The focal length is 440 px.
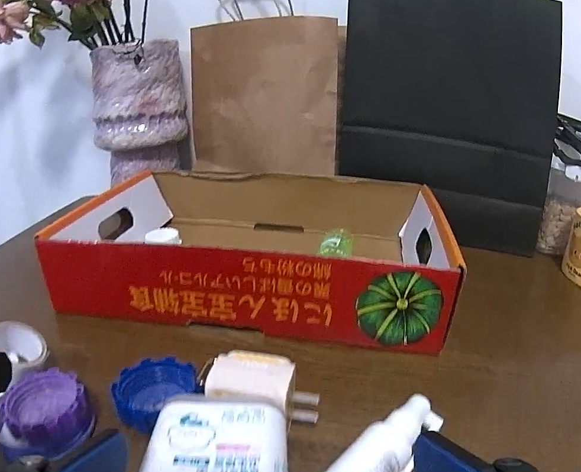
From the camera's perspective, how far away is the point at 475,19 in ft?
1.399

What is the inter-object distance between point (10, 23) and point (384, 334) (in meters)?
0.554

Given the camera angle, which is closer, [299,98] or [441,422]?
[441,422]

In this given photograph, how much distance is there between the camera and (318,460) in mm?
208

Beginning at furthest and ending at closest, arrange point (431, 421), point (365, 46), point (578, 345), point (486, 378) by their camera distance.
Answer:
1. point (365, 46)
2. point (578, 345)
3. point (486, 378)
4. point (431, 421)

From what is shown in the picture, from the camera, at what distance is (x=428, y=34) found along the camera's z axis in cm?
44.7

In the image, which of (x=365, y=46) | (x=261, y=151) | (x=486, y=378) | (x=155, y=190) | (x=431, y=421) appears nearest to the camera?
(x=431, y=421)

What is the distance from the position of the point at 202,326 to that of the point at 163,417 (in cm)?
14.1

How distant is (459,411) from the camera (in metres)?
0.244

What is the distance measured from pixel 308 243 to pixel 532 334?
252 millimetres

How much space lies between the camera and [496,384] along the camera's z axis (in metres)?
0.267

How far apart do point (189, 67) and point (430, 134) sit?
36.0 cm

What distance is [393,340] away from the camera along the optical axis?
29.7 cm

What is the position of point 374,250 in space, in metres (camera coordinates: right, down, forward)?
(0.091, 0.014, 0.470)

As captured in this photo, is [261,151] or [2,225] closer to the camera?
[261,151]

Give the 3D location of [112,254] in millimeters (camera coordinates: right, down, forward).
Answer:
(-130, 10, 305)

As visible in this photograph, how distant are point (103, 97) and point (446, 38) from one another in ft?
1.391

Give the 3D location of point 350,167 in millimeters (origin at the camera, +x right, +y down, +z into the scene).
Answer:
(70, -82, 511)

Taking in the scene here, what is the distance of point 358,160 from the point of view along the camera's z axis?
0.506 metres

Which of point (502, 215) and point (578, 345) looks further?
point (502, 215)

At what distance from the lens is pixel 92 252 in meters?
0.308

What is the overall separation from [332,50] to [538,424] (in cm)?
47.1

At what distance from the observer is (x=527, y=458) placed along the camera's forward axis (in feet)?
0.670
